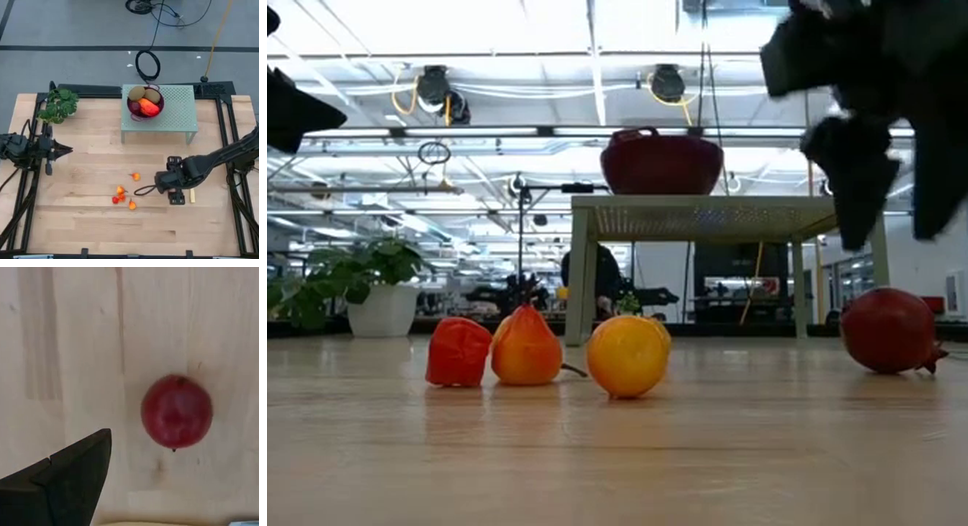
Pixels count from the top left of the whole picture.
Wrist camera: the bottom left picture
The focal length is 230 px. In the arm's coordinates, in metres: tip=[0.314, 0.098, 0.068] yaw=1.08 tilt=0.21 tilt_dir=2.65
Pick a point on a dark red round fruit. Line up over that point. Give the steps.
Dark red round fruit: pixel (176, 421)
Going straight down, the gripper lands at: (180, 419)
Gap right in the image ≈ -0.003 m
Gap up in the image ≈ -0.001 m
Image right, in the arm's axes = (cos(yaw), sin(yaw)) = (cos(1.08), sin(1.08)) = (0.471, 0.882)
Image up, in the arm's axes = (-sin(yaw), cos(yaw)) = (-0.882, 0.471)
Move = gap right · image right + gap up · image up = -0.003 · (0.471, 0.882) + (-0.001) · (-0.882, 0.471) = (-0.001, -0.003) m
Goal = tip + move = (0.314, 0.098) + (-0.001, -0.003) = (0.313, 0.095) m
Distance to move = √((-0.001)² + (-0.003)²) = 0.003 m
Lined up already (within 0.02 m)? 0.003 < 0.02, so yes
